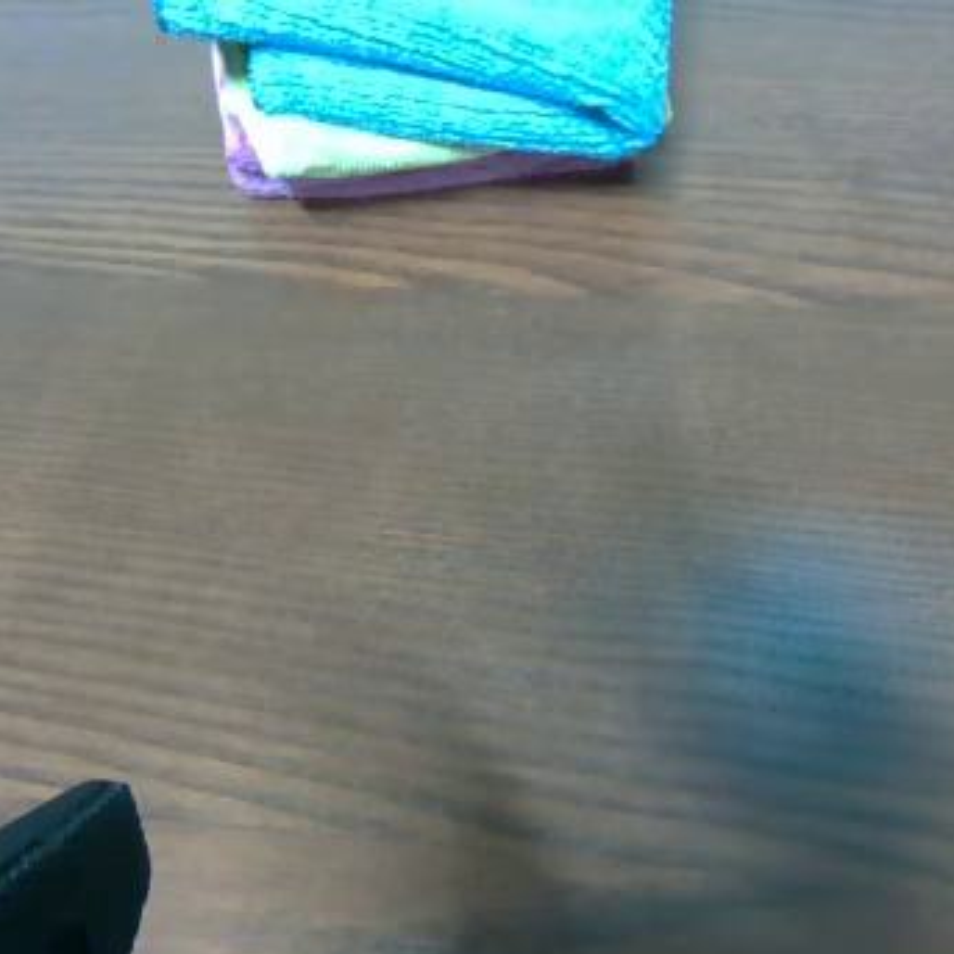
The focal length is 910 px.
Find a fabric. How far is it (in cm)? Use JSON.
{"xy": [535, 73], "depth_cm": 27.7}
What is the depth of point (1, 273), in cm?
31.9
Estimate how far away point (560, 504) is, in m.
0.249
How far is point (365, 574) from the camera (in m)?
0.238
